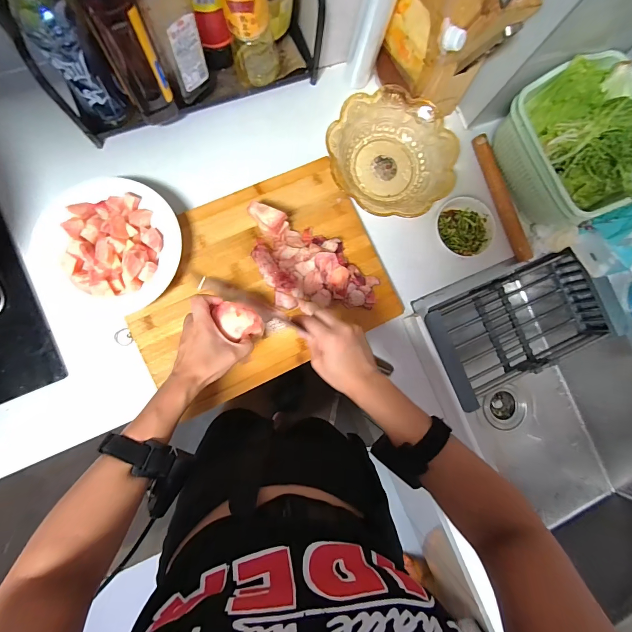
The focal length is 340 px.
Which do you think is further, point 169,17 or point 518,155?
point 518,155

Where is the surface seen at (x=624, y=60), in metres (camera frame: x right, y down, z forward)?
(0.498, -0.412, 0.541)

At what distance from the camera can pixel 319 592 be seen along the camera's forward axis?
0.24m

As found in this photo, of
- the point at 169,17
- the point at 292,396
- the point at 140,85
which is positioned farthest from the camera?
the point at 292,396

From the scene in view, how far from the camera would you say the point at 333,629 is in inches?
8.25

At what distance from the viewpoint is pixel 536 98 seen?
1.749 ft

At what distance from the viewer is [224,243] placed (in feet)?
1.80

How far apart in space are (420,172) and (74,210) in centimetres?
56.7

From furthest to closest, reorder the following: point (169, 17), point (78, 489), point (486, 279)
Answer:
1. point (486, 279)
2. point (169, 17)
3. point (78, 489)

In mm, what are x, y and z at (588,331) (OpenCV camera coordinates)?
(572, 32, 704)

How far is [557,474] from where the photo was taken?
827 millimetres

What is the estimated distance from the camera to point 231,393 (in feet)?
1.72

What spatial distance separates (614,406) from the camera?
0.75 meters

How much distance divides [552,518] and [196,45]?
3.910 feet

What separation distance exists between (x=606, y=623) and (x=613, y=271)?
0.57m

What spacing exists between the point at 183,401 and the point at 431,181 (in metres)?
0.54

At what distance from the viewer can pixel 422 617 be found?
0.23 metres

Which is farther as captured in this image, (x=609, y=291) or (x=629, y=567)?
(x=629, y=567)

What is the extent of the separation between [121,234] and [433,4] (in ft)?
1.77

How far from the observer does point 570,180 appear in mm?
547

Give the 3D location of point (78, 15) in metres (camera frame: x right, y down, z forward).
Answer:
(-0.278, -0.352, 0.393)

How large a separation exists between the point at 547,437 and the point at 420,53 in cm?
87.4
